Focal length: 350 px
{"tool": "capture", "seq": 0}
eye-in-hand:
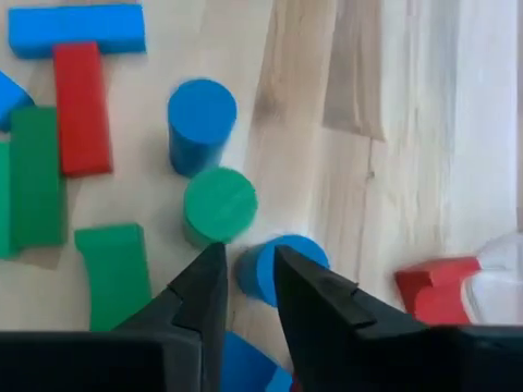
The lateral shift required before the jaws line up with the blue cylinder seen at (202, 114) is 1.9cm left.
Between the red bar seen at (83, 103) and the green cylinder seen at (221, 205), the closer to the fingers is the green cylinder.
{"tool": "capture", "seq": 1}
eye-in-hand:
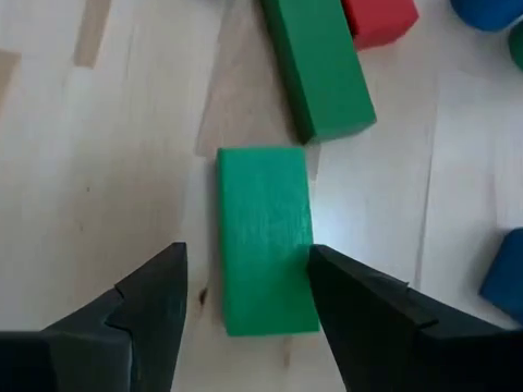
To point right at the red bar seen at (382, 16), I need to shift 4.7cm right and 7.2cm up.
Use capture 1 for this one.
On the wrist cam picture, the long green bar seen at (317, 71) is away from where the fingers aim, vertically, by 5.4cm up.
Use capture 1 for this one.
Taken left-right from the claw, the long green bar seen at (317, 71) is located 2.2cm right.
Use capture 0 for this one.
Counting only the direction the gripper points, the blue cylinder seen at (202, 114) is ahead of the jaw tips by 5.5cm.
